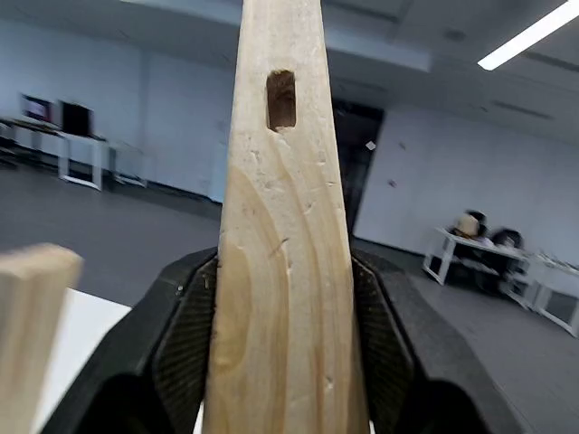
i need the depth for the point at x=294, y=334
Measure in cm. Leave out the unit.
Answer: 7.5
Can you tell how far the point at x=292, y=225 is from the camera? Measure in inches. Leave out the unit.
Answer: 3.3
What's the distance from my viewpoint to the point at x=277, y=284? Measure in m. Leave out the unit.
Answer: 0.079
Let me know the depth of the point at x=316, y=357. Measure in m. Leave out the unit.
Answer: 0.074
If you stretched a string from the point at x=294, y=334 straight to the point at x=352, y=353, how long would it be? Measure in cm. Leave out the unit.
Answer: 1.6
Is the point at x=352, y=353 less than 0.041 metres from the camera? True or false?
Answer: False.
